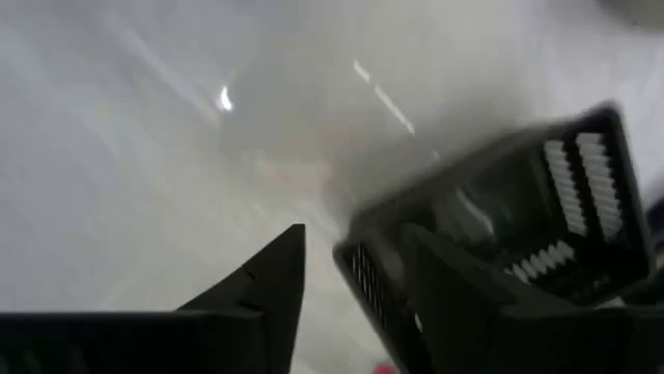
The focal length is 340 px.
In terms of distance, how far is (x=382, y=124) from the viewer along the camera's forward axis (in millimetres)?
207

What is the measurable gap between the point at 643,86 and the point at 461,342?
24.1 centimetres

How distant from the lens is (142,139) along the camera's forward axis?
0.651 ft

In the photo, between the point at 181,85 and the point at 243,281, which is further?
the point at 181,85

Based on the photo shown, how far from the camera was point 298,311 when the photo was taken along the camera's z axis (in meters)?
0.091

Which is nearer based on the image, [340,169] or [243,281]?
[243,281]

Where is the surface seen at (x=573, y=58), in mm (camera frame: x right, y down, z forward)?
(148, -79, 204)

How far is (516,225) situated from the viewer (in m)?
0.229

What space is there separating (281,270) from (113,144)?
0.576 ft

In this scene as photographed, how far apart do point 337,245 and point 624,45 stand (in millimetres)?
215

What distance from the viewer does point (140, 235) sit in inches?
8.41

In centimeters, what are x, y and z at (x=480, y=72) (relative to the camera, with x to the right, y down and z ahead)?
(9.1, -6.9, 20.2)

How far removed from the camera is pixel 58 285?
0.218 m

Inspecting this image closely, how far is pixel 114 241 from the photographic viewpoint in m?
0.213

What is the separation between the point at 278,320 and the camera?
2.73 inches

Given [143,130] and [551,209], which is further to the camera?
[551,209]

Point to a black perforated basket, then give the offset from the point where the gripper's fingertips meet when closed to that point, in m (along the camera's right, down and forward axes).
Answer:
(519, 217), offset (0.117, 0.001, 0.119)

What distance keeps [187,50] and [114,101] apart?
51 millimetres
